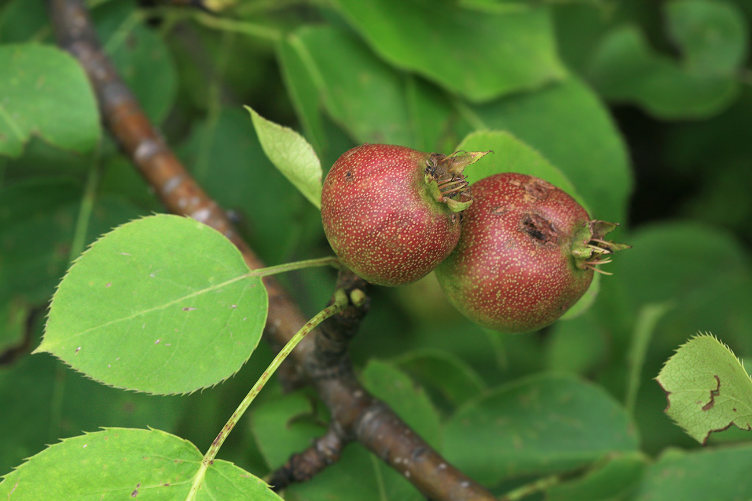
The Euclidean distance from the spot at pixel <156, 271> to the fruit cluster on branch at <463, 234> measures 7cm.
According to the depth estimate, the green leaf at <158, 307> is 21cm from the camera.
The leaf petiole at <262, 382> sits 21cm from the camera.
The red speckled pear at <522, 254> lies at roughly 21cm from the camera.
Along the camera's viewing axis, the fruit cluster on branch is 21cm out.
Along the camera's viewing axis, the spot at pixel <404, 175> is 20cm out.
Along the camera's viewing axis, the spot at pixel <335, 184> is 21cm out.
